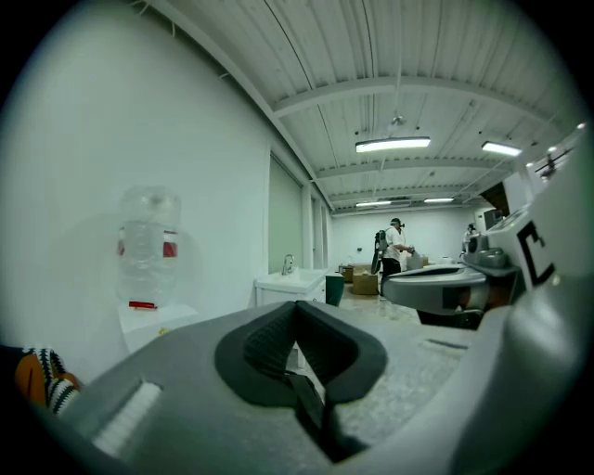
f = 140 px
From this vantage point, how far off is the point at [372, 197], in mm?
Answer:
Estimated at 4199mm.
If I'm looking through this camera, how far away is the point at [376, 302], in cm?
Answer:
Around 242.0cm.
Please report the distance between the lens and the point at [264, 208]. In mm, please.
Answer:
It's about 1521mm away.
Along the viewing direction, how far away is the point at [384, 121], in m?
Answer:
Depth: 1.584m.
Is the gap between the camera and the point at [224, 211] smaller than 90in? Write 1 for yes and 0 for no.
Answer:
1
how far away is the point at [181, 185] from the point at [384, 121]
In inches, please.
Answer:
That's roughly 104.3in.
